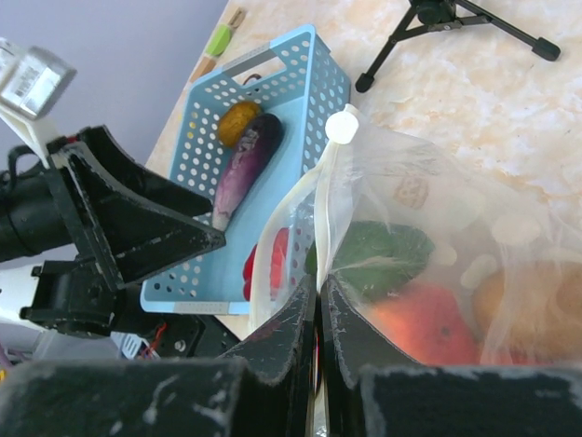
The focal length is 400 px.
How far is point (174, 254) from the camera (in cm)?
29.7
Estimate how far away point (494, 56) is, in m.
0.372
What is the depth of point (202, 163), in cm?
52.9
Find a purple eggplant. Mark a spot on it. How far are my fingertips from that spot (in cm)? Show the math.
Where the fingertips would meet: at (320, 282), depth ~ 14.9 cm
Purple eggplant: at (257, 144), depth ~ 48.1 cm
Ahead = object depth - fingertip depth = 48.1 - 14.9 = 33.2 cm
Right of the fingertips ~ -8.4 cm
Down from the fingertips ~ -11.8 cm
Straight-line distance = sqrt(ahead**2 + right**2 + down**2) = sqrt(33.2**2 + (-8.4)**2 + (-11.8)**2) = 36.2 cm
